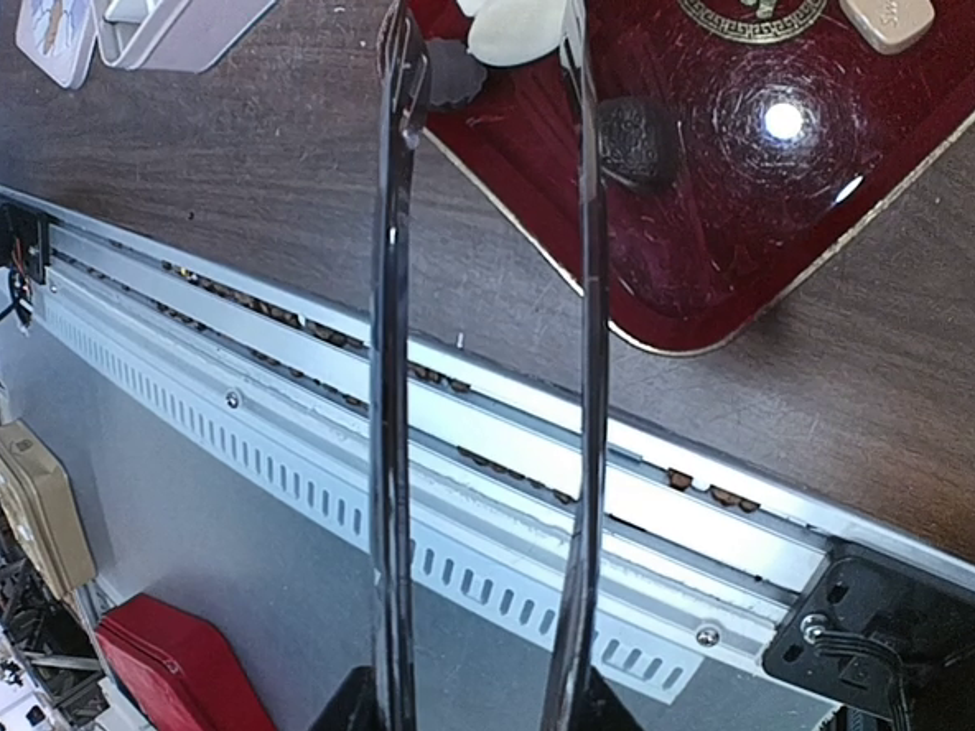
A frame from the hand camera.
the red tray @ x=709, y=251 less than 28 cm from the end effector fingertips
Reply YES or NO. -> YES
